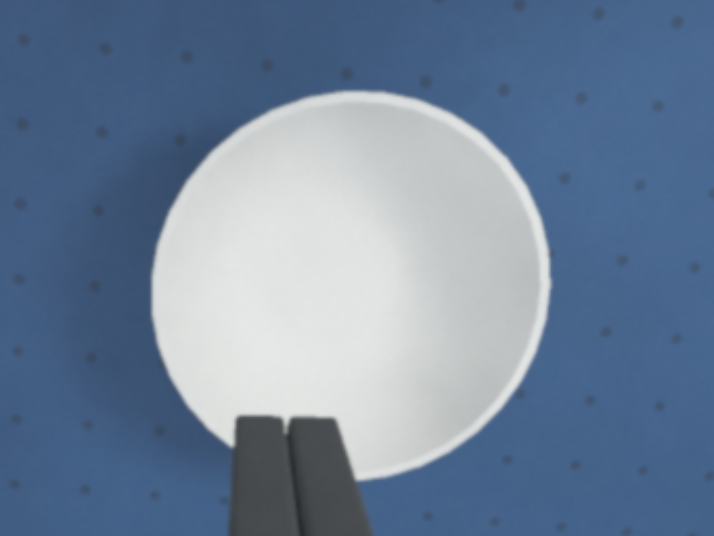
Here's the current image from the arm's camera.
### Say the depth of the bowl at column 352, row 277. Use centimeters. Answer in JSON.
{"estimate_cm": 25.7}

### Estimate the distance from the camera to the surface at column 449, row 49. Use centimeters. Answer in JSON.
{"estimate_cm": 25.3}

### Depth of the surface at column 260, row 235 from the viewer (centimeters)? Answer in JSON.
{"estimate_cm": 24.5}

### From where this photo was taken, how far away is the surface at column 76, row 375 (centimeters)? Answer in JSON.
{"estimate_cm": 24.4}

### Let me know the depth of the surface at column 262, row 367. Use centimeters. Answer in JSON.
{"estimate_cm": 24.8}

### So how far is the bowl at column 352, row 277 from the surface at column 449, row 49 (centimeters)? Answer in JSON.
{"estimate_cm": 9.8}

